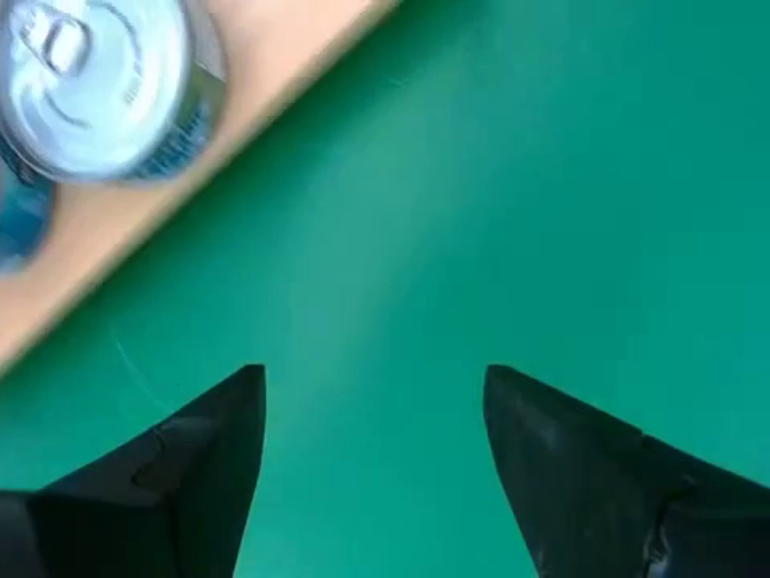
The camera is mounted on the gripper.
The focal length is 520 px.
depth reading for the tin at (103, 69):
18 cm
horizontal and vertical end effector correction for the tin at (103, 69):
left 8 cm; up 7 cm
